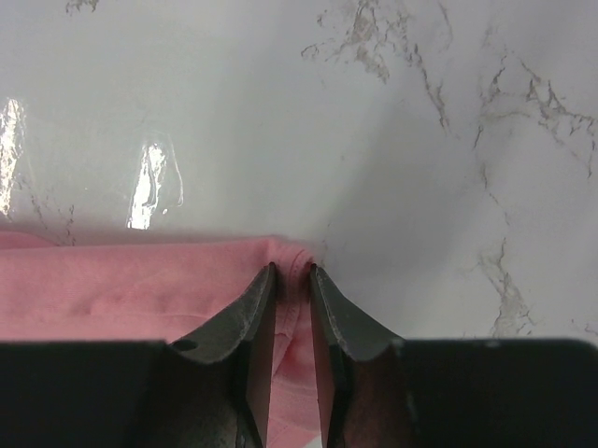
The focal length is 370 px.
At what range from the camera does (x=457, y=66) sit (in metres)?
0.132

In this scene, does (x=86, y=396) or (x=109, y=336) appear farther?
(x=109, y=336)

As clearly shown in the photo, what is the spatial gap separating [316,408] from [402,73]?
0.144 metres

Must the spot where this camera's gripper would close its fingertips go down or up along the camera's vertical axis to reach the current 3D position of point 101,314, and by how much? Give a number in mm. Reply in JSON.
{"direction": "down", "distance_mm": 18}

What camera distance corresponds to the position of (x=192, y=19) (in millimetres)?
133

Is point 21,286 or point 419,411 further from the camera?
point 21,286

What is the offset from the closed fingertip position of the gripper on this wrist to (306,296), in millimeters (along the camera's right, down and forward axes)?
(6, 10, 7)

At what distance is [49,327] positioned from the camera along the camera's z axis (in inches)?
6.35

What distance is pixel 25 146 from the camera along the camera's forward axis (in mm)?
147

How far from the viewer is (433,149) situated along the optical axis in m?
0.139

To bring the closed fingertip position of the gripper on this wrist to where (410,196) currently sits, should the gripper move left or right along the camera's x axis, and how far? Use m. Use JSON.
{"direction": "right", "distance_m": 0.047}

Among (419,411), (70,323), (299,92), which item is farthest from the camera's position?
(70,323)

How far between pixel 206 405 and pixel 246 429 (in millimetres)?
27

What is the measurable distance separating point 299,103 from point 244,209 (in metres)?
0.047

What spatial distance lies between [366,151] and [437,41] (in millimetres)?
46

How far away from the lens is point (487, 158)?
13.9 centimetres

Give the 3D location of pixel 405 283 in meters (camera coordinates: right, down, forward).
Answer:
(0.045, 0.024, 0.153)

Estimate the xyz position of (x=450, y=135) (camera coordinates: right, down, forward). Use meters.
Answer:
(0.058, -0.034, 0.138)

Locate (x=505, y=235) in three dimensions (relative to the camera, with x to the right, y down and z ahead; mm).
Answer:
(84, 4, 146)

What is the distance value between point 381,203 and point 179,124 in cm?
8.5

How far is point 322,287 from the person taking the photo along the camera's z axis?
0.117 meters

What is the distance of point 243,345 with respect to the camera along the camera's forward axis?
2.87 inches

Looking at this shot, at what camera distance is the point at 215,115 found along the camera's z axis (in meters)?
0.140

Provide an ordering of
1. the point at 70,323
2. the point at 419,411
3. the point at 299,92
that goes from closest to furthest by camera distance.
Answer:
the point at 419,411 < the point at 299,92 < the point at 70,323

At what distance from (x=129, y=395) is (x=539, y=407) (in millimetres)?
35

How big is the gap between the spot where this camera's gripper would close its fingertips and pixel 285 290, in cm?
0.9
